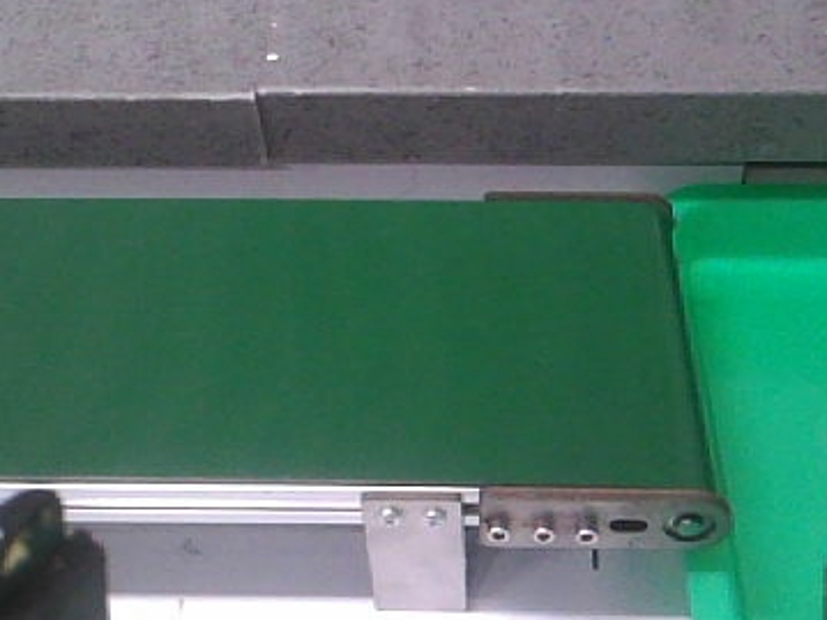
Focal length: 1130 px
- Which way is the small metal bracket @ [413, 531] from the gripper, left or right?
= left
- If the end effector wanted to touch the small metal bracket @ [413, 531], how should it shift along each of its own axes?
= Left: 0.5 inches / down: 6.0 inches / forward: 8.9 inches
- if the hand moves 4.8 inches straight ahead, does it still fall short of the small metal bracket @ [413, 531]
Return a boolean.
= True
